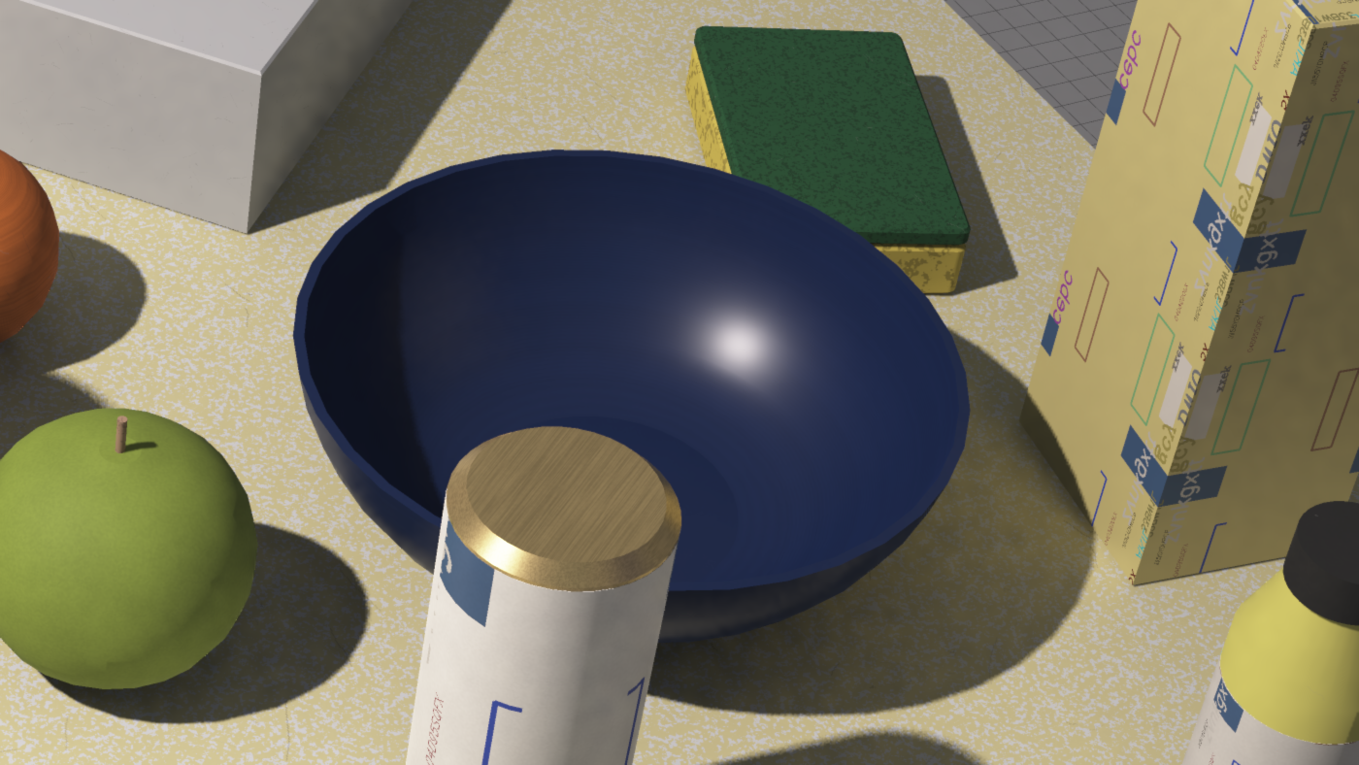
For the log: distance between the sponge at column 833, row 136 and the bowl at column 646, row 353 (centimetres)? Approximately 11.6 centimetres.
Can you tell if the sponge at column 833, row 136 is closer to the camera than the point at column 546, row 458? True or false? False.
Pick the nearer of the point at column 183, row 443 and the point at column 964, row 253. The point at column 183, row 443.
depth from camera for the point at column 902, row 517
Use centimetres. Approximately 91.2 centimetres.
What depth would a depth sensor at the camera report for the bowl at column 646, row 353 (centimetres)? Approximately 102.2 centimetres.
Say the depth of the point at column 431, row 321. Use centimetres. Approximately 100.0 centimetres.
